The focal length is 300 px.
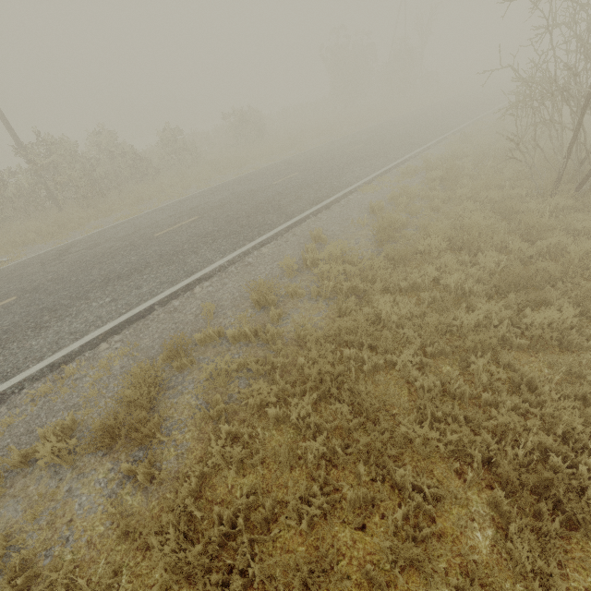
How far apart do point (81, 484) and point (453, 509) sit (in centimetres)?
467

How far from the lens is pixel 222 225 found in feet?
33.3

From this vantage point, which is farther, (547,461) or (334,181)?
(334,181)

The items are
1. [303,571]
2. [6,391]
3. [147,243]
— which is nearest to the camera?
[303,571]

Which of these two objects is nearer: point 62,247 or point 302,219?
point 302,219

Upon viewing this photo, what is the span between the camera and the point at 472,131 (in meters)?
17.1

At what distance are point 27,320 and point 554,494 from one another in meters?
9.97

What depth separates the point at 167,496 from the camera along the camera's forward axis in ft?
12.5

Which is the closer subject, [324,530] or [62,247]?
[324,530]

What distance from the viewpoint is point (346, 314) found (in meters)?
5.75

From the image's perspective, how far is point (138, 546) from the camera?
11.3 ft

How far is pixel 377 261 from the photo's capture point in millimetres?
6434

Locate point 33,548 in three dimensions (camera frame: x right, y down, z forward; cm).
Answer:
(-305, 294, 344)

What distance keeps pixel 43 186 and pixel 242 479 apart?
1802 cm

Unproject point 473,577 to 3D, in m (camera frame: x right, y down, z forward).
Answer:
(1.68, 2.66, 2.79)

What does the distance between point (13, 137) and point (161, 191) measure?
6.60 meters

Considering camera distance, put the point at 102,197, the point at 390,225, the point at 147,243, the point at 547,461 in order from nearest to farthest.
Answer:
the point at 547,461, the point at 390,225, the point at 147,243, the point at 102,197

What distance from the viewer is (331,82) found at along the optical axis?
107 feet

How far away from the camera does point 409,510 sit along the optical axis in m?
3.23

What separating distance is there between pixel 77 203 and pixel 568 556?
2074 centimetres

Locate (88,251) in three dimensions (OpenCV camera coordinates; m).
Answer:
(-6.99, -1.48, 9.97)
